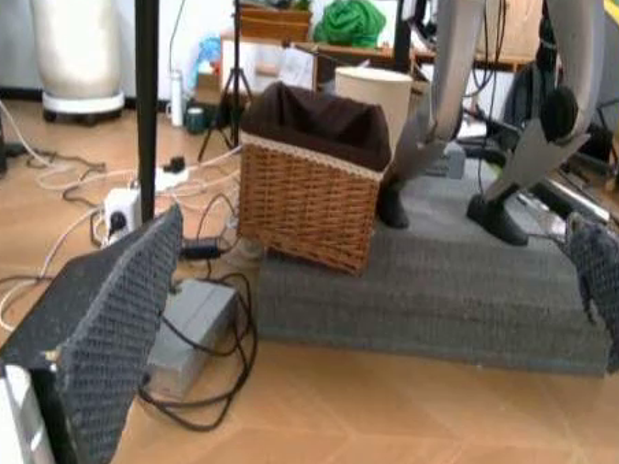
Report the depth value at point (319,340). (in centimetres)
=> 96.4 centimetres
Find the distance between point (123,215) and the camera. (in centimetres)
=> 109.9 centimetres
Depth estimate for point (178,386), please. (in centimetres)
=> 81.8 centimetres
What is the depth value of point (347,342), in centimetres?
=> 96.0 centimetres
